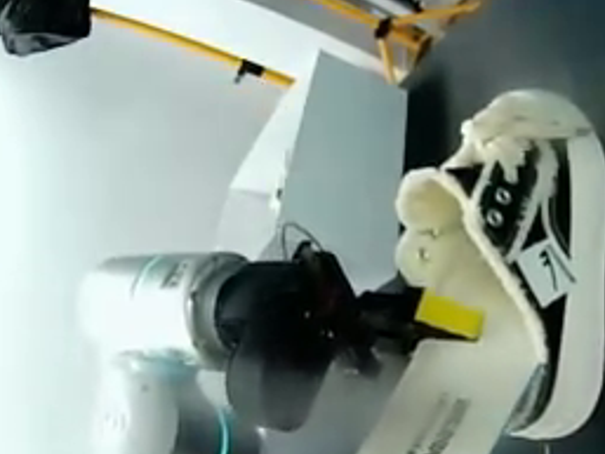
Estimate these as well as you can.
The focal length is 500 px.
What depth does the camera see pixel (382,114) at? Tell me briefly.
Pixel (382,114) sits about 62.8cm away.

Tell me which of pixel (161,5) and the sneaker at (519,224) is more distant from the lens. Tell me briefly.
It's pixel (161,5).

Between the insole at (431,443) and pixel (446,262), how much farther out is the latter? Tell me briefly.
7.5cm behind.

